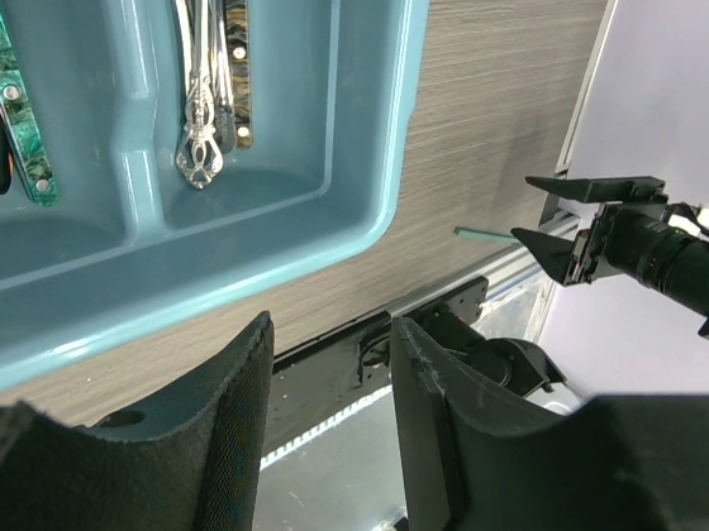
From where the picture was taken, the spot at x=153, y=377 is about 14.5 in away.
From where the picture was taken, the spot at x=215, y=474 is about 2.8 in away.
From where the picture was taken, the spot at x=131, y=116 is about 7.9 in away.
From where the picture was taken, the spot at x=419, y=435 is about 3.6 in away.
From where the picture was taken, the spot at x=9, y=309 is about 8.2 in away.
From where the picture was taken, the spot at x=519, y=420 is about 1.7 in away.
Along the camera's viewing axis, the spot at x=58, y=250 is 9.2 in out.
